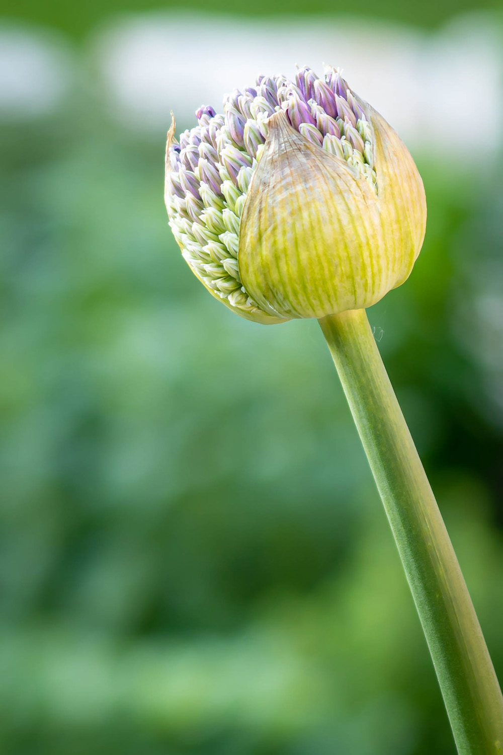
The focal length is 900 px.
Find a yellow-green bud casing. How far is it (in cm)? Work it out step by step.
Position in the image: (328, 224)
Edges: (251, 295), (406, 150)
Size in the image = √((406 - 251)² + (295 - 150)²) = 212 px
Actual size ≈ 3.6 cm
Distance = focal length · actual size / size in the image = 900 · 3.6 / 212 = 15.3 cm
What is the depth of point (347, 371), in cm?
15.8
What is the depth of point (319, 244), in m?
0.150
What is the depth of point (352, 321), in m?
0.159
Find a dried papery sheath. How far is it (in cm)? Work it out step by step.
Position in the image: (294, 200)
Edges: (167, 150), (418, 247)
Size in the image = √((418 - 167)² + (247 - 150)²) = 269 px
Actual size ≈ 4.7 cm
Distance = focal length · actual size / size in the image = 900 · 4.7 / 269 = 15.7 cm
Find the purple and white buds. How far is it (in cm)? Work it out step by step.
Position in the image: (238, 161)
Edges: (188, 261), (339, 73)
Size in the image = √((339 - 188)² + (261 - 73)²) = 241 px
Actual size ≈ 4.3 cm
Distance = focal length · actual size / size in the image = 900 · 4.3 / 241 = 16.1 cm
